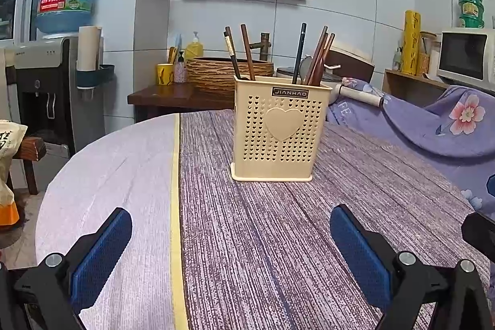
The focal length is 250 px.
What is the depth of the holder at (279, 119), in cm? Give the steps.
True size: about 13.1 cm
Opposite edges: (234, 127), (321, 132)
Size in pixels = sqrt((321 - 234)^2 + (132 - 127)^2) = 87 px
Distance from the camera = focal length * true size / size in pixels = 250 * 13.1 / 87 = 37.6 cm
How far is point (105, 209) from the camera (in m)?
0.278
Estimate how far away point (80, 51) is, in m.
0.736
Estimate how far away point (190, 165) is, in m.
0.415
